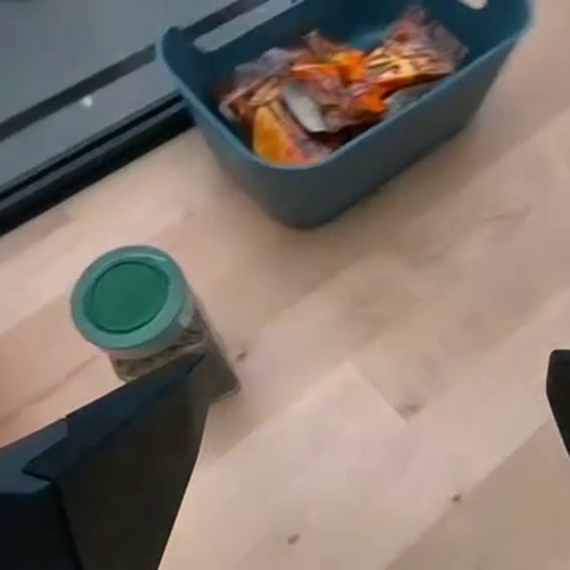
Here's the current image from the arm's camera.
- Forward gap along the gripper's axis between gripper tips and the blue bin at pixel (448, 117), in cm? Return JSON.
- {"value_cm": 24.9}
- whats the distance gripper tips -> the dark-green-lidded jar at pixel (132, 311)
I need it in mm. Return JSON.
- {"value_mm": 122}
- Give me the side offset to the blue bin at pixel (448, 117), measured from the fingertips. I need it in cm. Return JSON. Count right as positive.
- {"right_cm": 6.9}
